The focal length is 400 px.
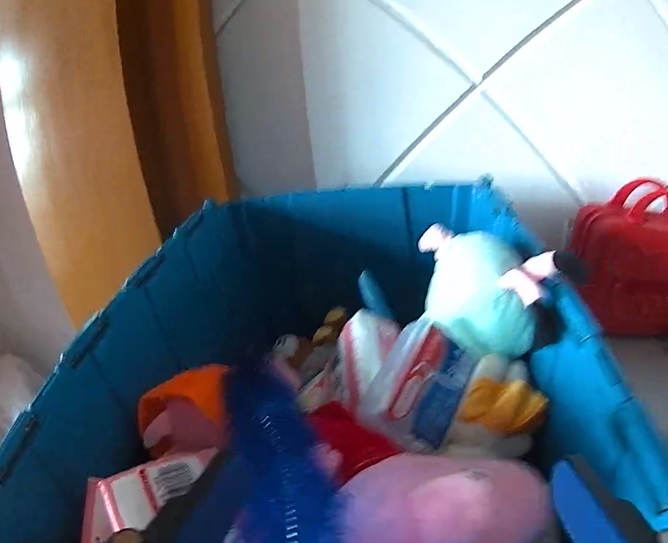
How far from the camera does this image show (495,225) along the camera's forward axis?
0.426m

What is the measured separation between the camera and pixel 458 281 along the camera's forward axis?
0.942 ft

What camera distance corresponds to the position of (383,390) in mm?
268

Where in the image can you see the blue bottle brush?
(280, 491)

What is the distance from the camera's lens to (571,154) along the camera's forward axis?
634 mm

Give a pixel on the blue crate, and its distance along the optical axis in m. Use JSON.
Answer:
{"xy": [150, 321], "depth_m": 0.375}

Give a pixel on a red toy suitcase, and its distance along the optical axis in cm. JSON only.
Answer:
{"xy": [645, 282], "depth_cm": 54.2}

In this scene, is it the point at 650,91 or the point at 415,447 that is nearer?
the point at 415,447

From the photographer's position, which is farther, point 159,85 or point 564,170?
point 564,170

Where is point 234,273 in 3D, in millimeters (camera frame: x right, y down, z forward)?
(-146, 0, 573)

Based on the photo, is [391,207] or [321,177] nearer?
[391,207]

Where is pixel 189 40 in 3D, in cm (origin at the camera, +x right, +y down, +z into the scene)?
(-23.1, -36.1, 51.3)

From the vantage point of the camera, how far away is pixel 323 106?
0.653 meters

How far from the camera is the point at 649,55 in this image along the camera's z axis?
1.672ft

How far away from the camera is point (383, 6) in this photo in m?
0.562

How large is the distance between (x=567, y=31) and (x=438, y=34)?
0.770 ft

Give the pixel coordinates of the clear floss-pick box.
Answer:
[430, 387]

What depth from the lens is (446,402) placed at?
25.7 centimetres

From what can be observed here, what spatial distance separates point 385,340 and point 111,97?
55.2cm

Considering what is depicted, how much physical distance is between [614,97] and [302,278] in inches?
26.01

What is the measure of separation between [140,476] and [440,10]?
2.363ft
